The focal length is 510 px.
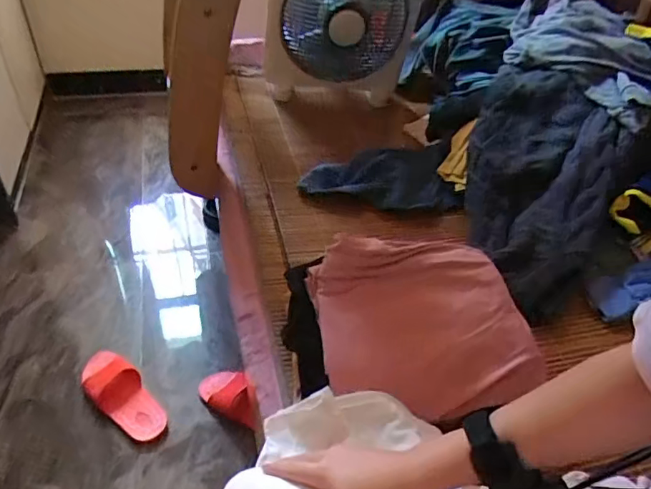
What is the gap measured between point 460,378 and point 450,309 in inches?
3.31

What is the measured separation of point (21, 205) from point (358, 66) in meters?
1.064

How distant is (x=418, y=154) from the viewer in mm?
1032

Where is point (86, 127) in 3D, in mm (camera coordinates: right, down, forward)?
(-804, -396, 1741)

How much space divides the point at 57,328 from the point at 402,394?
85.2 centimetres

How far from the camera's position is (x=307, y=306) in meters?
0.645

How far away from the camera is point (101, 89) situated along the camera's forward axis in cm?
195.9

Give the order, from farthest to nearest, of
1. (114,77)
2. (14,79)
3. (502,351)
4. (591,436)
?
(114,77)
(14,79)
(502,351)
(591,436)

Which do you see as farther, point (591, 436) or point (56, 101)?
point (56, 101)

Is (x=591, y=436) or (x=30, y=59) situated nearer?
(x=591, y=436)

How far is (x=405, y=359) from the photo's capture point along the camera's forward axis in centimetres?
60.8

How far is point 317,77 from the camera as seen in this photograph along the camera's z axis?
1219 millimetres

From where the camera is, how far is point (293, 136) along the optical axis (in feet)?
3.722

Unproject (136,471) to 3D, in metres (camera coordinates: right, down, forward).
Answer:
(-0.345, 0.415, 0.942)

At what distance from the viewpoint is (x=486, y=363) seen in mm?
610

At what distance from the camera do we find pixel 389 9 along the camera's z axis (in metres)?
1.147

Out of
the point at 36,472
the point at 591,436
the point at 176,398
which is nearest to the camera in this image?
the point at 591,436

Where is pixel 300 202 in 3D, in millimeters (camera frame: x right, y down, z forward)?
(-44, -75, 909)

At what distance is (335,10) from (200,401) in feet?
2.781

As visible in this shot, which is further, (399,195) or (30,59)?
(30,59)

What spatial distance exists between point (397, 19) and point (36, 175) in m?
1.145

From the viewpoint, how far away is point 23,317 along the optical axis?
1099 mm

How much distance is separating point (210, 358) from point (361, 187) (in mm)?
508
